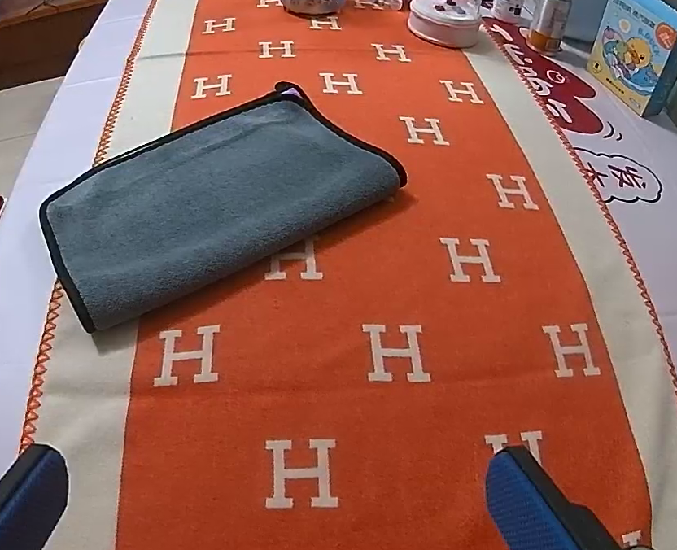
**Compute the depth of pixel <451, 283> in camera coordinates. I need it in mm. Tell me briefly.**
Estimated at 401mm.

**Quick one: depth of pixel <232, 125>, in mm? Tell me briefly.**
Around 488mm.

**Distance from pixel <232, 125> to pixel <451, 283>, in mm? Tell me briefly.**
Around 268mm, point to point.

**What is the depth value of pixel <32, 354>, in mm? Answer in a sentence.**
It's about 332mm away.

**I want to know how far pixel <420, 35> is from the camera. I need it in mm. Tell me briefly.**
656mm, roughly.

